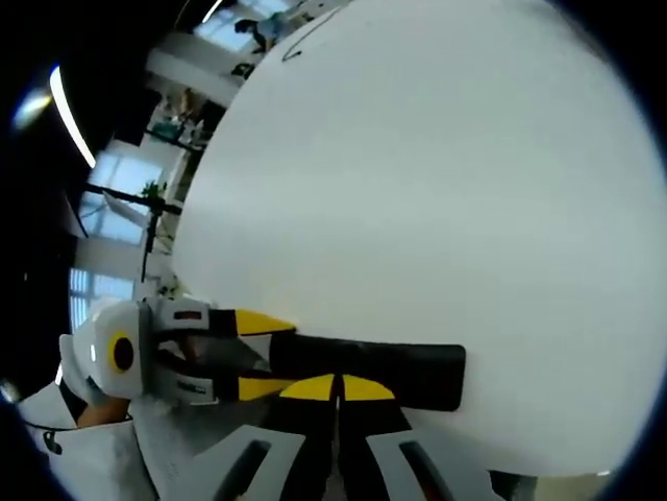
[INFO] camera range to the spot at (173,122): 1.190 m.
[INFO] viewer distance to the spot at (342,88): 0.207 m.
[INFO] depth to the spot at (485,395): 0.088 m.
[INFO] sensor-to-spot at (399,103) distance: 0.152 m.
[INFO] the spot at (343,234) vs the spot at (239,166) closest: The spot at (343,234).
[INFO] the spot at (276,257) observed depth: 0.214 m.
